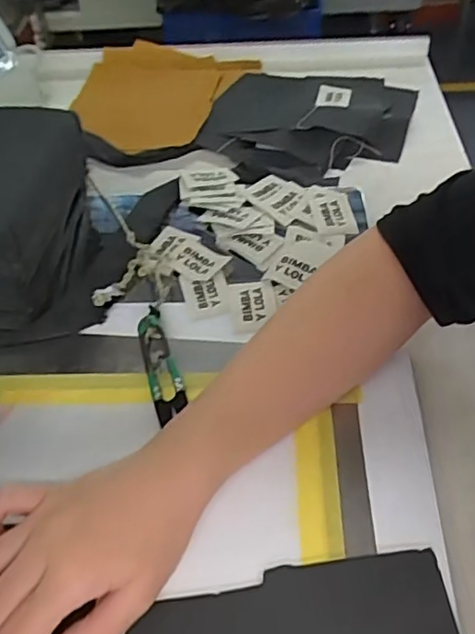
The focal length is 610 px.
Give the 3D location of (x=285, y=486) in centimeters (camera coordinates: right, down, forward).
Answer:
(2.9, 10.1, 36.4)

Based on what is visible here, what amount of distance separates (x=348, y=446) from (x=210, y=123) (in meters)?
0.40

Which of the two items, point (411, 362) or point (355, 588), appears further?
point (411, 362)

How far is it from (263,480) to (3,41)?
545 mm

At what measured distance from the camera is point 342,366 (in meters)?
0.38

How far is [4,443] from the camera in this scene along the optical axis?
38.8 centimetres

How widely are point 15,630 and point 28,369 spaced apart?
182 millimetres

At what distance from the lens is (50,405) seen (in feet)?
1.33

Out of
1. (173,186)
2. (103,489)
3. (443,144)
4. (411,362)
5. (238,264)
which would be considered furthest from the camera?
(443,144)

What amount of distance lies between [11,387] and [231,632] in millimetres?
216

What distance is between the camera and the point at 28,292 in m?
0.43

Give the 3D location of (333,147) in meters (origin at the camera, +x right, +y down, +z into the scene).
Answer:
(0.099, -0.174, 0.615)

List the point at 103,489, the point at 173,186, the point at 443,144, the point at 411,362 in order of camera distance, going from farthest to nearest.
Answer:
1. the point at 443,144
2. the point at 173,186
3. the point at 411,362
4. the point at 103,489

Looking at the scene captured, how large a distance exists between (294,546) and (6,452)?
0.609ft

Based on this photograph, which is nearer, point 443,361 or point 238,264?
point 443,361

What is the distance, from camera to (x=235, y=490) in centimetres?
36.4

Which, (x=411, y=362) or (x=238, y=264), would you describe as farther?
(x=238, y=264)

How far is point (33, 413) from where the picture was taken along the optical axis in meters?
0.40

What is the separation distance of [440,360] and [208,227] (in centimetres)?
22.2

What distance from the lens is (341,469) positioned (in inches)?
14.60

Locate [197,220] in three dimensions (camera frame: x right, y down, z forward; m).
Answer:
(-0.034, -0.085, 0.529)

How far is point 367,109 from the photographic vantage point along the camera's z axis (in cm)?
65.6

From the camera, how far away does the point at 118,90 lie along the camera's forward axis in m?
0.70
